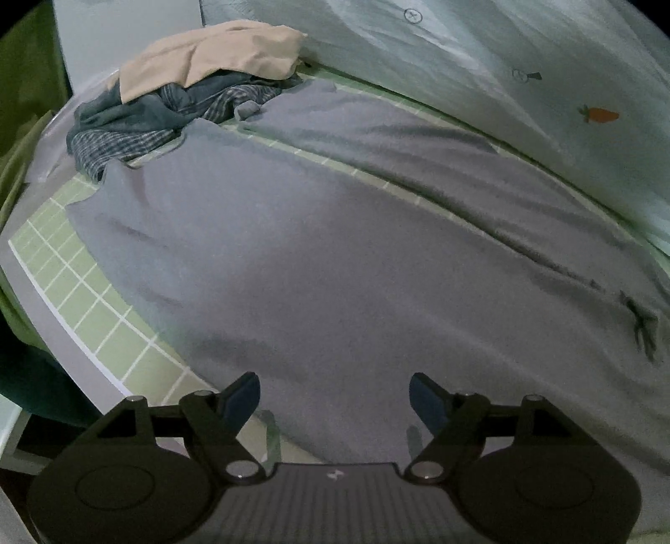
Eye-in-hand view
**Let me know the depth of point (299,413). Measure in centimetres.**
Somewhere near 17.8 centimetres.

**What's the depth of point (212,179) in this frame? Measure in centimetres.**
Close to 29.2 centimetres.

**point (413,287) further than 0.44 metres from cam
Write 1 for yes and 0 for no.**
0

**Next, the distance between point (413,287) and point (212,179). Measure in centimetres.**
It's about 23.3 centimetres.

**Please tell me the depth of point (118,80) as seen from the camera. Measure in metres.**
Roughly 0.263 metres from the viewpoint.

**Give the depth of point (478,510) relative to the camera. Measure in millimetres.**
Approximately 44 millimetres.

